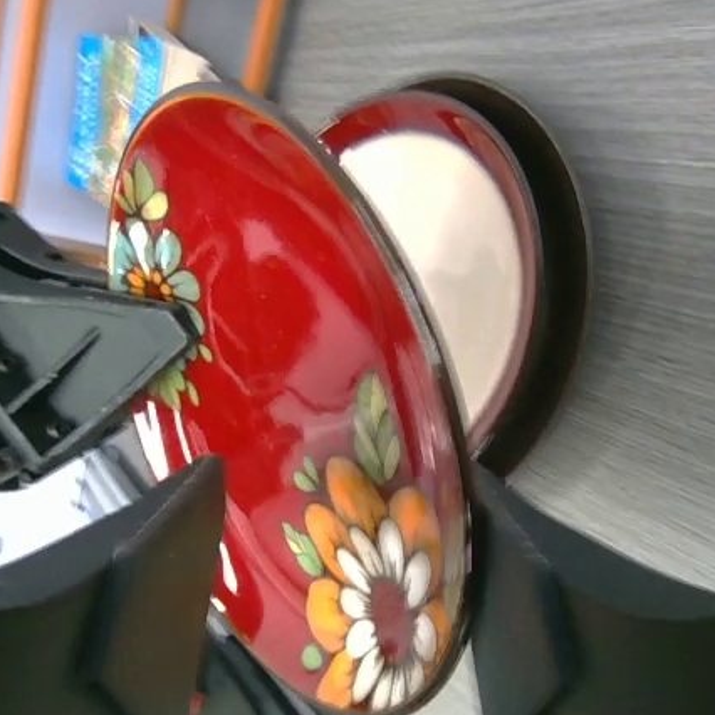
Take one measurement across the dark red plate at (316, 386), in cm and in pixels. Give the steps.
True size ~ 14.4 cm
Edges: (183, 90), (401, 712)
Size in pixels = sqrt((401 - 183)**2 + (712 - 90)**2) = 659 px
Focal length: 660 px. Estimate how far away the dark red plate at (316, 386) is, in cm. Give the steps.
Depth = focal length * true size / size in pixels = 660 * 14.4 / 659 = 14.4 cm
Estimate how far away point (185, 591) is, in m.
0.114
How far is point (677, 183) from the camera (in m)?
0.247
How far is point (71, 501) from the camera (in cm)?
75.3
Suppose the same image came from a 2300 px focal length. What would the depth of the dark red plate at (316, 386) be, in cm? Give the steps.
Depth = focal length * true size / size in pixels = 2300 * 14.4 / 659 = 50.3 cm
